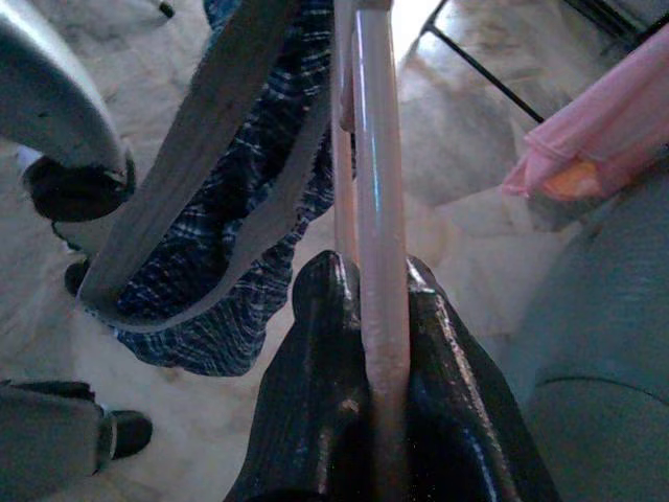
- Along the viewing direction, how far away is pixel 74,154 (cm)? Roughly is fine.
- 36 centimeters
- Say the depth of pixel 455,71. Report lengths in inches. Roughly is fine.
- 47 inches
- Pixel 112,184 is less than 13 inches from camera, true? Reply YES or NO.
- NO
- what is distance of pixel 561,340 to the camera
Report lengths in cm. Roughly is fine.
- 59 centimeters
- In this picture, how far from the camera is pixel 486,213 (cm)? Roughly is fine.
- 102 centimeters
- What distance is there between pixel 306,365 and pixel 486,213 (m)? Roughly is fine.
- 1.04 meters
